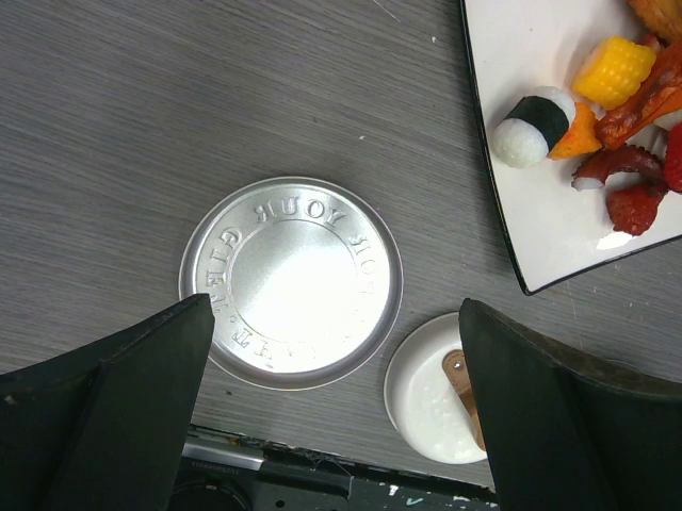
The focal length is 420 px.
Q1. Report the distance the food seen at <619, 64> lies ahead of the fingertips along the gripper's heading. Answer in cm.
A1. The food seen at <619, 64>: 14.9cm.

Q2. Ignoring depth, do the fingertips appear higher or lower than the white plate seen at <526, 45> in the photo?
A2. In the photo, the fingertips appear lower than the white plate seen at <526, 45>.

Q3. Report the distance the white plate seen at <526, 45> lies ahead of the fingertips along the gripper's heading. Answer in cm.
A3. The white plate seen at <526, 45>: 17.5cm.

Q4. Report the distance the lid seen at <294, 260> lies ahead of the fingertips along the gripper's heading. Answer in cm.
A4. The lid seen at <294, 260>: 8.7cm.

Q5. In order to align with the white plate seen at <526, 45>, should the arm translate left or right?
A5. The answer is right.

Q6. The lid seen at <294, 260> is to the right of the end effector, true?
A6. no

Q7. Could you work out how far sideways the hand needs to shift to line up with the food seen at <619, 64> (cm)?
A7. It's 15.8cm right.

